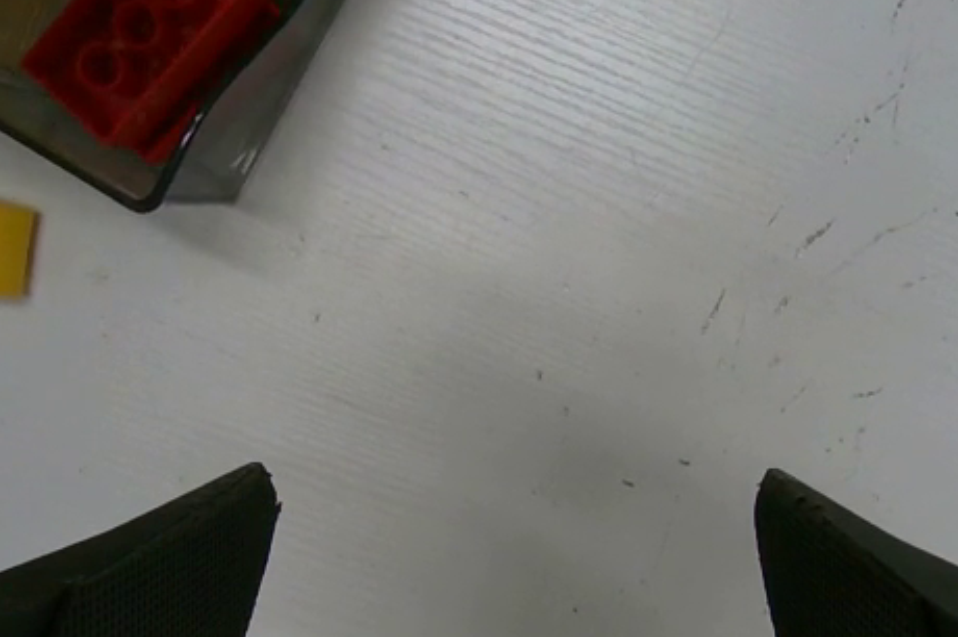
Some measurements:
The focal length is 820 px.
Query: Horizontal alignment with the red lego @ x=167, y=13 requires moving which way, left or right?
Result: Left, judging by the image.
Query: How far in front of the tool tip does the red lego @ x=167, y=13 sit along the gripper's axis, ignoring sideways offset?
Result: The red lego @ x=167, y=13 is 0.146 m ahead.
